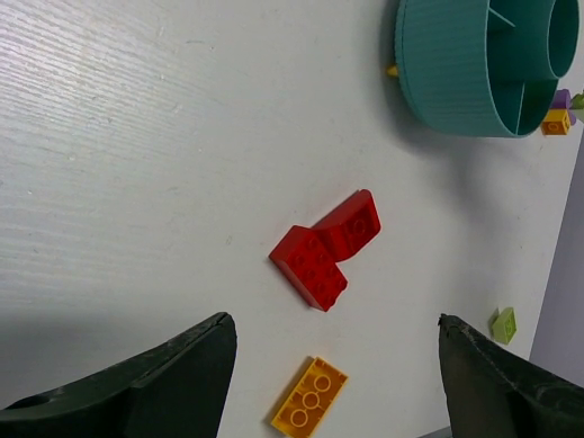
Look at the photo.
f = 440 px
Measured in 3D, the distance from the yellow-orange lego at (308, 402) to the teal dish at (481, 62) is 280 millimetres.
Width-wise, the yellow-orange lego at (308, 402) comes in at 32 millimetres.
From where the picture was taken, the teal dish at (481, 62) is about 298 millimetres away.
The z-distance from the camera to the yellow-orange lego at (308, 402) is 353 millimetres.
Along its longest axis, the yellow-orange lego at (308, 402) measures 63 millimetres.
